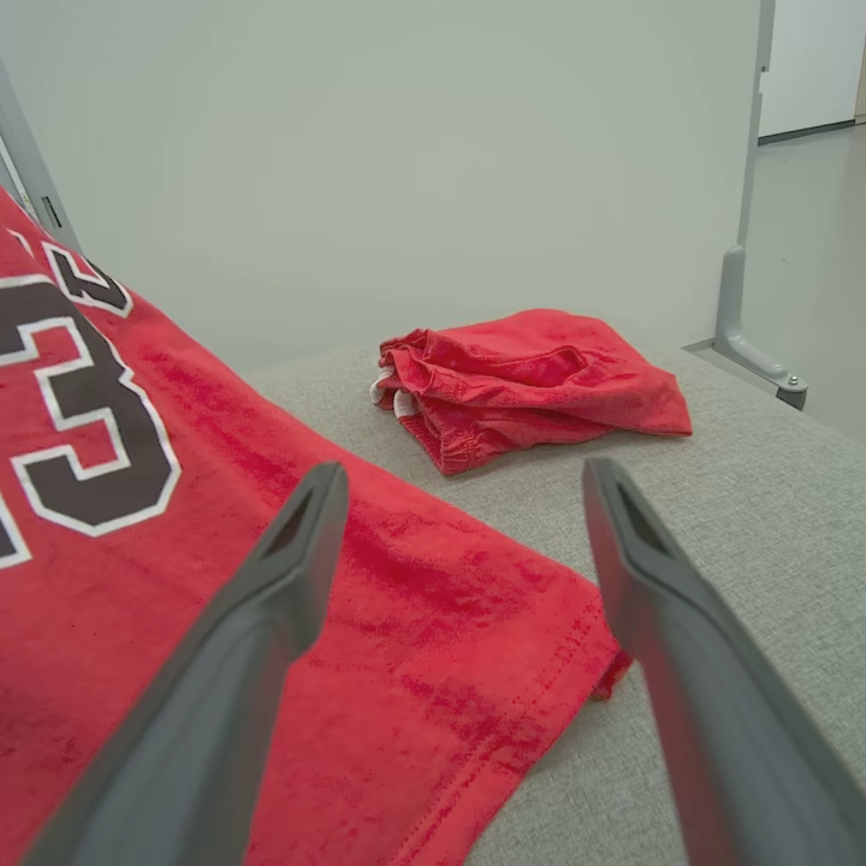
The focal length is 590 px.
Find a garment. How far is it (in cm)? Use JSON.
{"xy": [498, 386], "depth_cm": 30.6}
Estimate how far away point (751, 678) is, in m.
0.066
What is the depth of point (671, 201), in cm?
93.4
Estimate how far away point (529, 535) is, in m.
0.284
